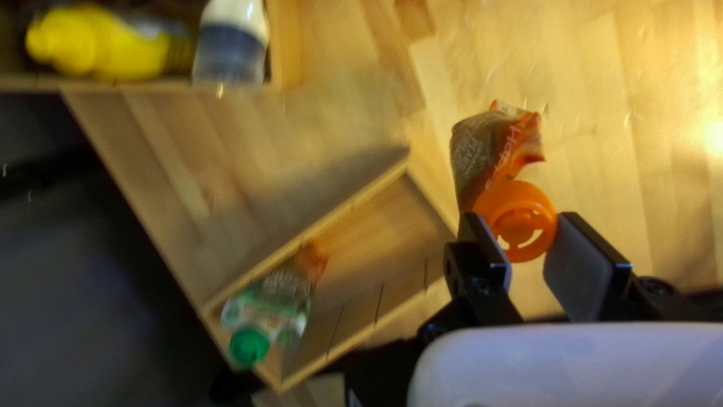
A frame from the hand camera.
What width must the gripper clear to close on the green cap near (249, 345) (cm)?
3.2 centimeters
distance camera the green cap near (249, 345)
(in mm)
330 millimeters
